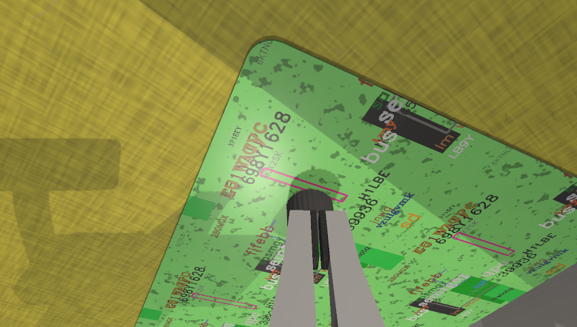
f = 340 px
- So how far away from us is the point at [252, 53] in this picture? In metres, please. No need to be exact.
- I'd estimate 0.18m.
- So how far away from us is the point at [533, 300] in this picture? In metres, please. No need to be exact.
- I'd estimate 0.56m.
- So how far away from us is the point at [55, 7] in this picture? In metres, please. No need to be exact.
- I'd estimate 0.17m.
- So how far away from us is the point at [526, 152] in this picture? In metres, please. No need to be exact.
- I'd estimate 0.24m.
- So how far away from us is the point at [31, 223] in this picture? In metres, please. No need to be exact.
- I'd estimate 0.27m.
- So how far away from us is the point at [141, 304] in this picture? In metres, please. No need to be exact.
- I'd estimate 0.35m.
